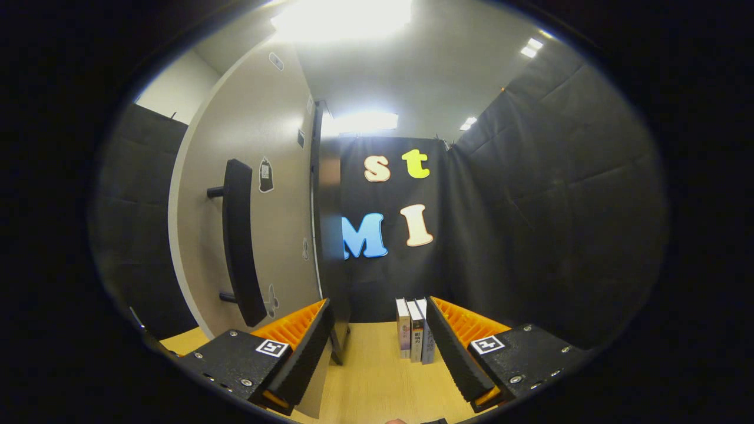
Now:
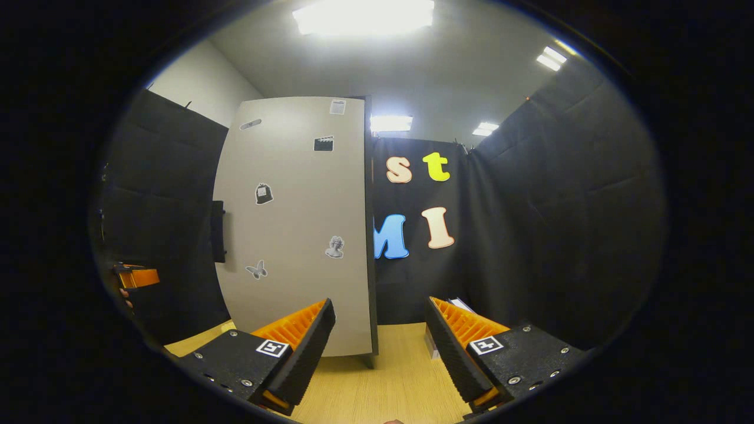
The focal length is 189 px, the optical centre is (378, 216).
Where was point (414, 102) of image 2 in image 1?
[396, 99]
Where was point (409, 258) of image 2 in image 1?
[388, 257]
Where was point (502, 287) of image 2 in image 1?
[484, 285]
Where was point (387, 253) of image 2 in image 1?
[366, 252]
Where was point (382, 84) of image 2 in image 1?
[365, 83]
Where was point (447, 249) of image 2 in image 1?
[426, 247]
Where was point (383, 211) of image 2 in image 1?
[361, 210]
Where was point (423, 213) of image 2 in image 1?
[401, 211]
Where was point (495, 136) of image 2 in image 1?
[473, 130]
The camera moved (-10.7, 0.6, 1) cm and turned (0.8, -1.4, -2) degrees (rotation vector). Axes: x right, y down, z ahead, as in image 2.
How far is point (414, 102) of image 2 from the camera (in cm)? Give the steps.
Same point in image 1: (396, 99)
Lens distortion: too large to triangulate
Depth by eye ≈ 213.9 cm
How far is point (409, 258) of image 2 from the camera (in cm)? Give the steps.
Same point in image 1: (388, 257)
Lens distortion: too large to triangulate
Depth by eye ≈ 106.0 cm
